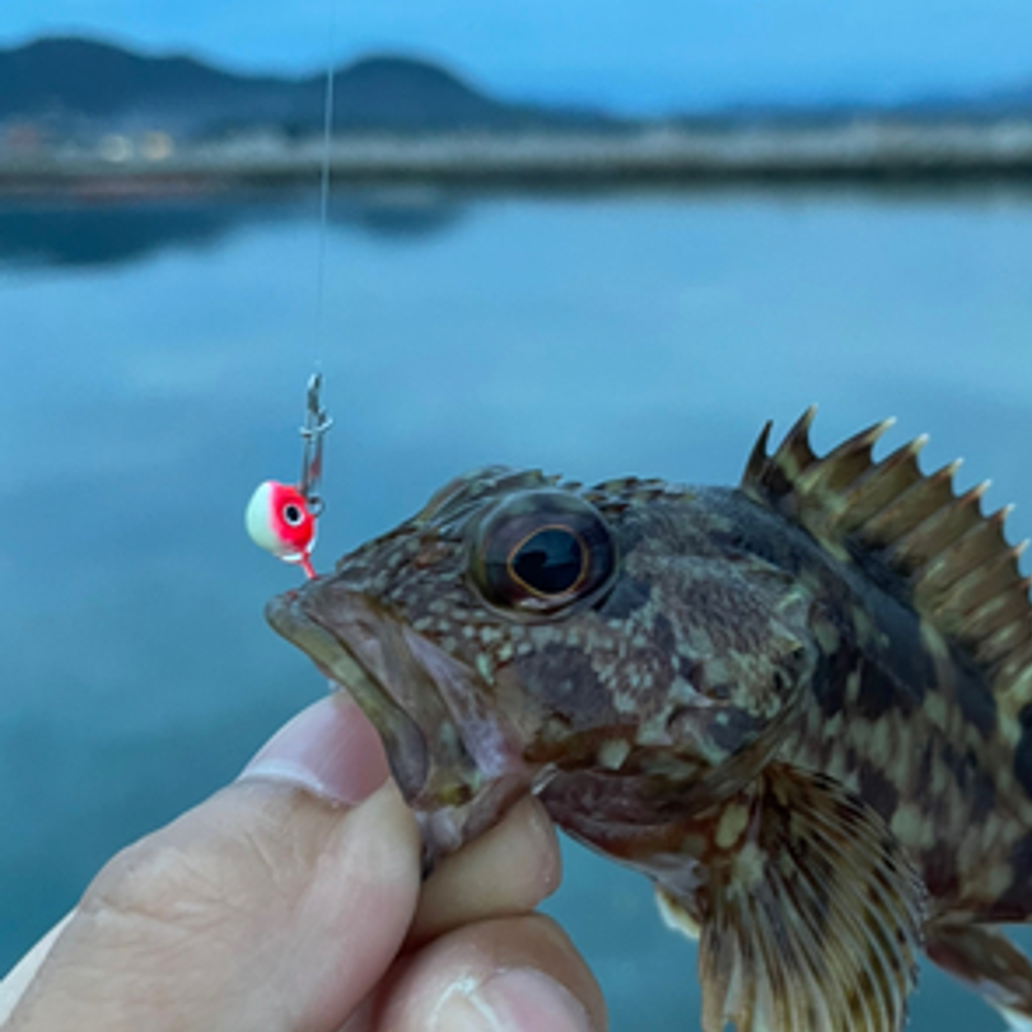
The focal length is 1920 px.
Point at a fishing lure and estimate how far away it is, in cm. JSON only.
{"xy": [288, 502], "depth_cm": 14.5}
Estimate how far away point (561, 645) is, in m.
0.139
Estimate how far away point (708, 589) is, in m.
0.146
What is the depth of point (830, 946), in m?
0.151
